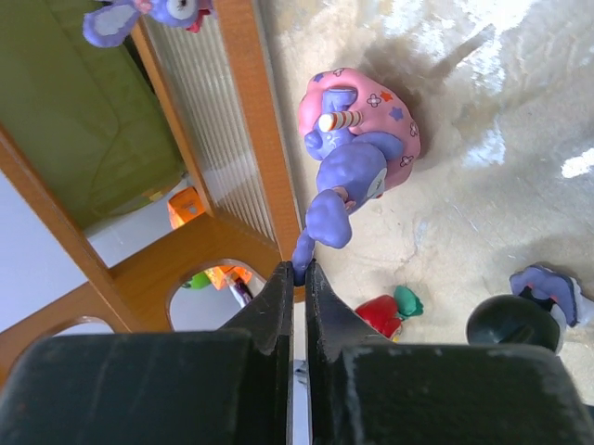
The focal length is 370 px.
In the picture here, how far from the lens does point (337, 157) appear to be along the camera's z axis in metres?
0.15

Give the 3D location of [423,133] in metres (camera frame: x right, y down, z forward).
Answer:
(0.056, -0.045, 0.172)

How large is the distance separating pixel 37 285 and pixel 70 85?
0.39m

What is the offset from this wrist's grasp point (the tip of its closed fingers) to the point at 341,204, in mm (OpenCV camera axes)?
(14, -26, -21)

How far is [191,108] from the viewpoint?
0.36 metres

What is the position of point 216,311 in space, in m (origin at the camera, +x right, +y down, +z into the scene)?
(-0.159, 0.150, 0.659)

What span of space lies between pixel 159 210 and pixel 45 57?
35.7 cm

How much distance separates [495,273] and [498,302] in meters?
0.04

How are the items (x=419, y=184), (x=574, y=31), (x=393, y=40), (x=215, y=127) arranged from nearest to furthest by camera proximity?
(x=574, y=31) → (x=393, y=40) → (x=419, y=184) → (x=215, y=127)

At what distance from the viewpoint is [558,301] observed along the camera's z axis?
0.15 m

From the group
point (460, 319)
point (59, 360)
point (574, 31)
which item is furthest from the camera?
point (460, 319)

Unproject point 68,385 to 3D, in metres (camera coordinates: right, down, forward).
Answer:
(-0.021, 0.014, 0.031)

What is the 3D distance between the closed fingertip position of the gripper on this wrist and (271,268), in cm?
21.6

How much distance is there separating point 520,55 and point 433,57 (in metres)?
0.03

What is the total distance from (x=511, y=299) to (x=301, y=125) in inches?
4.75

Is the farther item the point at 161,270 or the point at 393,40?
the point at 161,270

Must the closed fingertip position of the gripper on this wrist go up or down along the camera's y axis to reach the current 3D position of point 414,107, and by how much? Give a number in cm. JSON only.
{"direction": "up", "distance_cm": 7.4}

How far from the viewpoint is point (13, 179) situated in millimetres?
188

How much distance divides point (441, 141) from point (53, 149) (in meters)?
0.34

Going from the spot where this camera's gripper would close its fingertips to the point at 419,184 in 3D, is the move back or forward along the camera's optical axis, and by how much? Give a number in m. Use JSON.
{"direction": "forward", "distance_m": 0.043}

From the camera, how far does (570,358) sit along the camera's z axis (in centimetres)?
17.8

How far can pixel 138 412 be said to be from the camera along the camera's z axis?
0.03 meters

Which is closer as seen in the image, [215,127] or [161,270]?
[215,127]

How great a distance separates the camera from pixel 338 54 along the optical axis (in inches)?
7.30

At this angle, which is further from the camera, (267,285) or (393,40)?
(393,40)

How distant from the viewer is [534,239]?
15.8 centimetres

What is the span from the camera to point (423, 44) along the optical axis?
5.82 inches
